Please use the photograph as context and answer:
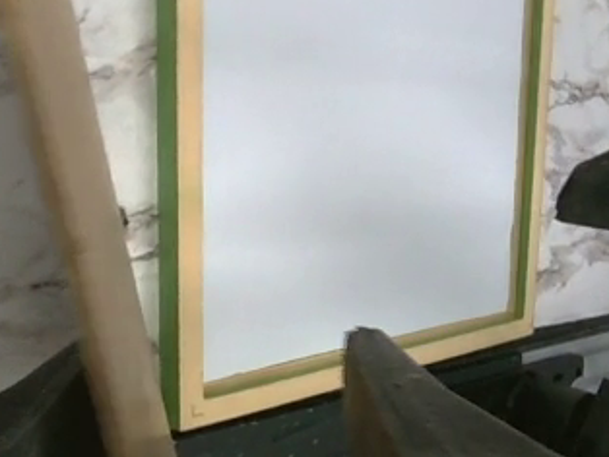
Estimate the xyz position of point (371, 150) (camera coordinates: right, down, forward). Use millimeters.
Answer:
(43, -51, 503)

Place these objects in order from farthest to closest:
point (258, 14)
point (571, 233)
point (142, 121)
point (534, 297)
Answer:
point (571, 233) → point (534, 297) → point (258, 14) → point (142, 121)

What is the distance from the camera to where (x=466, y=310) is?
59.1cm

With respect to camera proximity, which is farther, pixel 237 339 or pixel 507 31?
pixel 507 31

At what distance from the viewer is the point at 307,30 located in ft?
1.496

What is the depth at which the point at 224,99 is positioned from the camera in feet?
1.384

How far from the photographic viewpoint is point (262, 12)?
433 mm

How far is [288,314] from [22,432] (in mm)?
383

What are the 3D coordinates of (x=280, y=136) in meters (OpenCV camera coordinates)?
(-0.015, -0.054, 0.451)

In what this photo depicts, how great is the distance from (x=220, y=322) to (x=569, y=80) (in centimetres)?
38.9

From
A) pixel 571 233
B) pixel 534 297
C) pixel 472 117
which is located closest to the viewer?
pixel 472 117

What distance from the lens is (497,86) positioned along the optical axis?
0.585m

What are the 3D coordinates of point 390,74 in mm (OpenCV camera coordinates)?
(56, -101, 507)

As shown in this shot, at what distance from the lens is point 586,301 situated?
716 mm

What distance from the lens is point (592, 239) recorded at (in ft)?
2.321

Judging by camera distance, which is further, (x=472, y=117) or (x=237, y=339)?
(x=472, y=117)

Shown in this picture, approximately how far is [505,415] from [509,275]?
11.6cm

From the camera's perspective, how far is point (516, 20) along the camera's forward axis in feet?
1.941

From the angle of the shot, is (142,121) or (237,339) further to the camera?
(237,339)

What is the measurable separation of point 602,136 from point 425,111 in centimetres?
24.8

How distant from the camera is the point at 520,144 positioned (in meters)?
0.612

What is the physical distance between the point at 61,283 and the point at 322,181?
17.9 centimetres

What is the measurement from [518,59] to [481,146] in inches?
3.12
